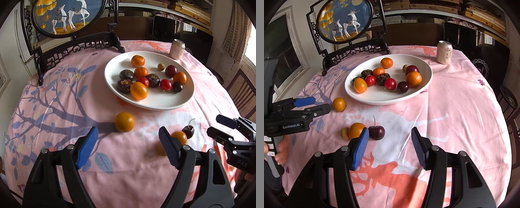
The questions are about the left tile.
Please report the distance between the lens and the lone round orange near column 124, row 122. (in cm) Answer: 16.2
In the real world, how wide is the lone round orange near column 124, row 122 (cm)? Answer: 3.6
